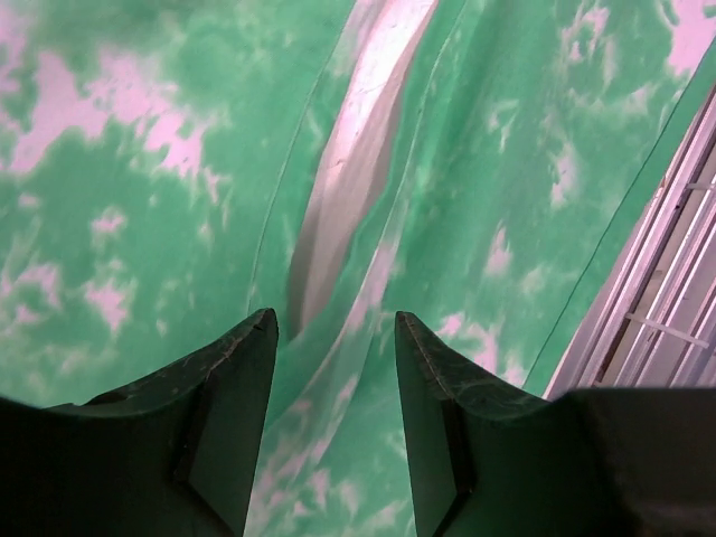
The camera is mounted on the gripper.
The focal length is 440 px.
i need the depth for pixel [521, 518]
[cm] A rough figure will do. 5 cm
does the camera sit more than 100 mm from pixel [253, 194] Yes
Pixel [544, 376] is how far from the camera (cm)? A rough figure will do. 27 cm
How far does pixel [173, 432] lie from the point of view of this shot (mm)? 68 mm
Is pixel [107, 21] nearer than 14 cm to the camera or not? No
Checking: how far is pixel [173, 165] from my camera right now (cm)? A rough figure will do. 20 cm
